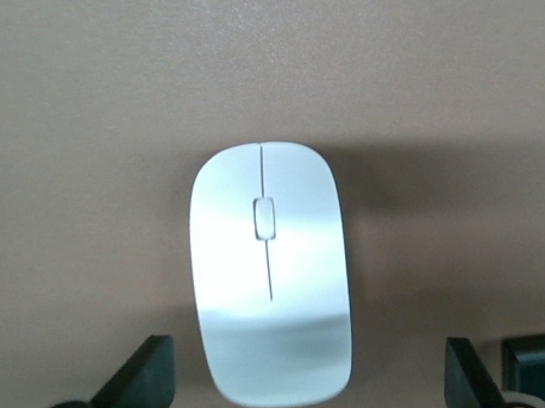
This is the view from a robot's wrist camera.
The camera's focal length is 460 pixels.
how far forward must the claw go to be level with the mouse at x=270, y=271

It's 1.3 centimetres.

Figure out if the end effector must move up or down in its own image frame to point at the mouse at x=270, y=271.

Up, in the camera frame.

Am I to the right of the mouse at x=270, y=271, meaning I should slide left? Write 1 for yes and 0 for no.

1

